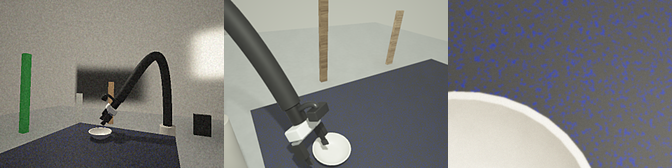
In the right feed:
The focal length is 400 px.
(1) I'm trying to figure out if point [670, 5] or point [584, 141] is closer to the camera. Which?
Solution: point [584, 141]
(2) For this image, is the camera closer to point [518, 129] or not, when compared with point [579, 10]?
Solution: Yes
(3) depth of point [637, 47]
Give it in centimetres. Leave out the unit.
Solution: 20.2
